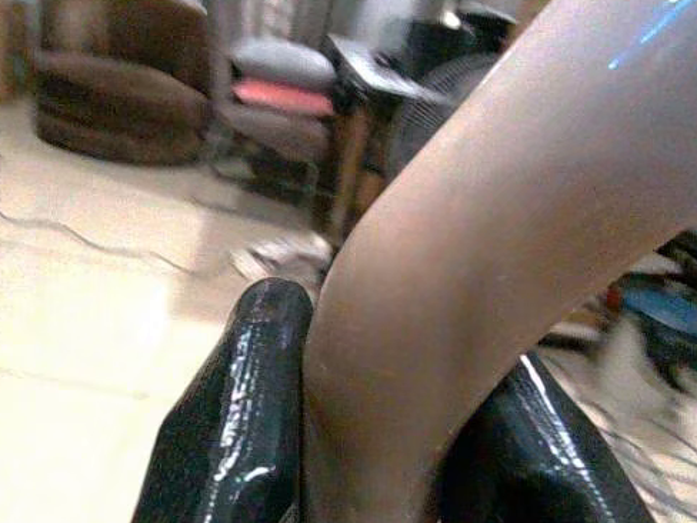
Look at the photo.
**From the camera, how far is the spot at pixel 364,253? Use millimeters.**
62

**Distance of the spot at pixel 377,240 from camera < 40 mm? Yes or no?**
No.

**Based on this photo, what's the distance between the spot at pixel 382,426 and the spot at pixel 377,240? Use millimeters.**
21

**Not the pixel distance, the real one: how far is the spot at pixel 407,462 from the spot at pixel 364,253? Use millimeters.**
25

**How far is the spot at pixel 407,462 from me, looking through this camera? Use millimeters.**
67

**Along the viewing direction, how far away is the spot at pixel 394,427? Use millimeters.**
64

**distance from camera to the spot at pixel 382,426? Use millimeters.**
64

